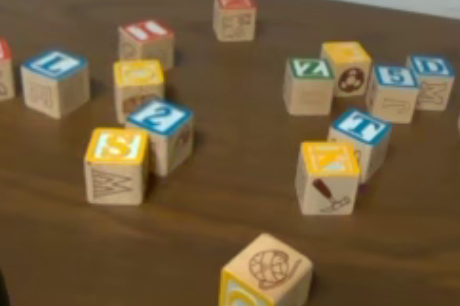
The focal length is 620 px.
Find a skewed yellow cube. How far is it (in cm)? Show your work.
Pixel: (115, 162)
Opposite edges: (116, 128), (116, 204)
Size in pixels = 204 − 128 = 76 px
Physical size ≈ 4.1 cm
Distance = focal length × physical size ÷ size in pixels = 620 × 4.1 ÷ 76 = 33.4 cm
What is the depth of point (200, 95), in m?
0.441
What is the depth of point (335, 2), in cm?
61.5
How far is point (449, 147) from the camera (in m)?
0.427
